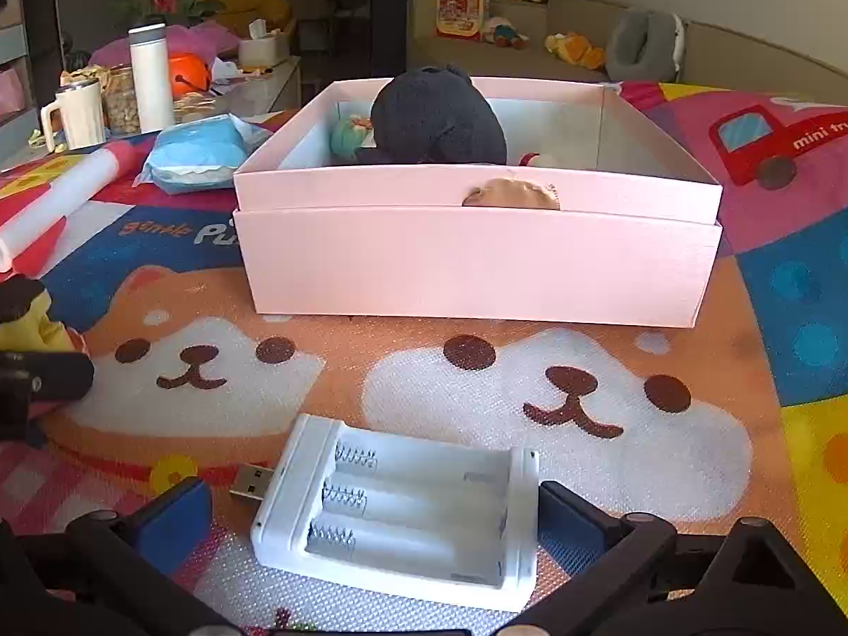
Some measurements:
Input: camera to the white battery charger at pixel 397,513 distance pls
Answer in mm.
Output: ~138 millimeters
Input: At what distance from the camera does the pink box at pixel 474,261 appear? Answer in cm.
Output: ~19.4 centimeters
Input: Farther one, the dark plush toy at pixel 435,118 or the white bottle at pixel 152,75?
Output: The white bottle
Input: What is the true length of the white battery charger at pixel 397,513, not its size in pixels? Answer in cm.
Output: ~7.2 centimeters
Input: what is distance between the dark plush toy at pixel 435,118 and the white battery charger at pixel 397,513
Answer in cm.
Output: ~19.4 centimeters
